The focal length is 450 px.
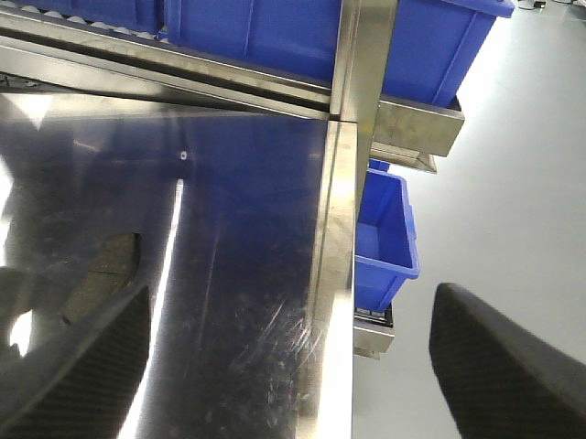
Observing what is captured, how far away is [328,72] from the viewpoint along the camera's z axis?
2.261 feet

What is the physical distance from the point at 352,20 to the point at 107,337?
529mm

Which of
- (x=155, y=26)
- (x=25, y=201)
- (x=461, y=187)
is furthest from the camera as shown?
(x=461, y=187)

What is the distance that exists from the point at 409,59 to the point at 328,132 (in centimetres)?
17.5

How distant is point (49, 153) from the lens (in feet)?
1.756

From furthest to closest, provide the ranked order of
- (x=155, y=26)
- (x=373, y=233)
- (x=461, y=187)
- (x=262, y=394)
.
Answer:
(x=461, y=187)
(x=373, y=233)
(x=155, y=26)
(x=262, y=394)

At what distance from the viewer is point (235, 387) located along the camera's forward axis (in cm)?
32.9

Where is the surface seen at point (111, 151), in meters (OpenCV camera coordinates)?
(-0.217, -0.062, 0.545)

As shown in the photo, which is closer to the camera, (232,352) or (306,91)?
(232,352)

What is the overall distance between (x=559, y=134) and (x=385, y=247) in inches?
56.20

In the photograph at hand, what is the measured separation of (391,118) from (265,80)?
0.193m

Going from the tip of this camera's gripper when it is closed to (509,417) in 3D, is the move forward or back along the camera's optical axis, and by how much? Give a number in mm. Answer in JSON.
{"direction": "back", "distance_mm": 36}

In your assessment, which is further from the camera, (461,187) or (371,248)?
(461,187)

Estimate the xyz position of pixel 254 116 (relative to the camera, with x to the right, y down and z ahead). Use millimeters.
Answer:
(-54, -120, 626)

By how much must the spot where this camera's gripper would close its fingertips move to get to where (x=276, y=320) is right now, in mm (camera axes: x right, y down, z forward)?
(-13, 67, 253)

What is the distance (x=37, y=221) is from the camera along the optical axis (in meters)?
0.445

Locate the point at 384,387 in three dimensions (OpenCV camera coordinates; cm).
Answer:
(22.9, 46.4, 114.8)

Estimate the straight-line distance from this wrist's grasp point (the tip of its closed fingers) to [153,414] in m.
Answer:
0.242

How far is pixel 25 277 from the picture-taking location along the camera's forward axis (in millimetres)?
392

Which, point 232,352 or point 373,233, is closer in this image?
point 232,352

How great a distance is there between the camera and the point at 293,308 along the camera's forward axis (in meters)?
0.384

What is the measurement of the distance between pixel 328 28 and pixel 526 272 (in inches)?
46.54

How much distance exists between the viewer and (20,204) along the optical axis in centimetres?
46.4

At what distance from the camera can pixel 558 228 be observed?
1642mm

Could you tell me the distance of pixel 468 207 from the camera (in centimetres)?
170.7

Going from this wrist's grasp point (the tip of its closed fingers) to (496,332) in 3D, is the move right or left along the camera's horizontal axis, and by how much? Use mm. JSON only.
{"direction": "right", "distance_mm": 40}

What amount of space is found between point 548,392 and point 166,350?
0.319 metres
